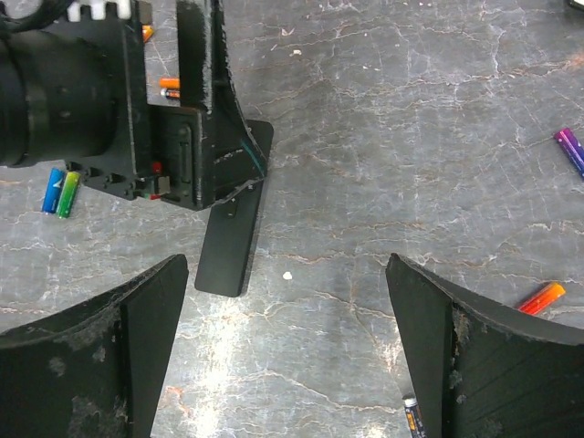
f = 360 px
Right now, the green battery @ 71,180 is 27.9 centimeters from the gripper tips.
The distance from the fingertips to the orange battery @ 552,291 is 21.4 centimeters.
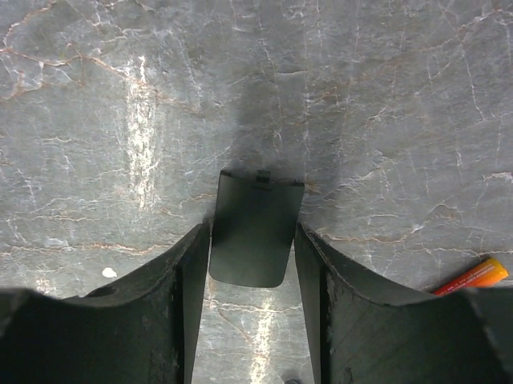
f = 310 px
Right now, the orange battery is 11.9 centimeters from the gripper tips.
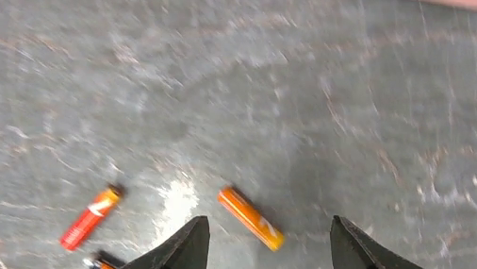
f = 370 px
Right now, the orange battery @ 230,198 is 6.0 centimeters from the gripper tips.
